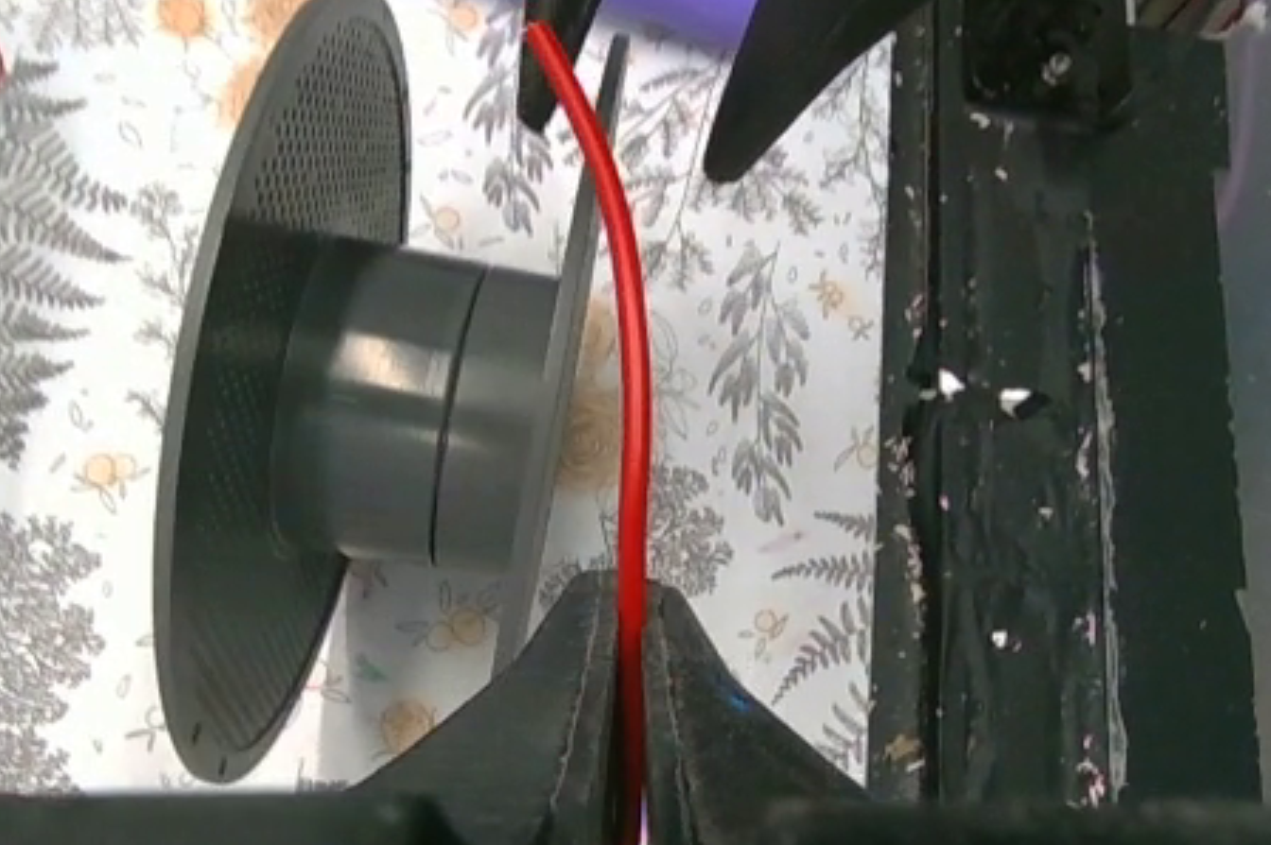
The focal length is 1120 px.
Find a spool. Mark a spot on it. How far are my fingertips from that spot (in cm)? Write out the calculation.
Where the fingertips would meet: pixel (631, 607), depth ≈ 14.9 cm
Spool: pixel (370, 389), depth ≈ 25.4 cm
Ahead = object depth - fingertip depth = 25.4 - 14.9 = 10.5 cm
Right of the fingertips ≈ -6.0 cm
Down from the fingertips ≈ -3.7 cm
Total distance = √(ahead² + right² + down²) = √(10.5² + (-6.0)² + (-3.7)²) = 12.6 cm
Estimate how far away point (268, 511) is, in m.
0.256
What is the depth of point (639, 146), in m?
0.432
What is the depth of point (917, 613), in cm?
40.3
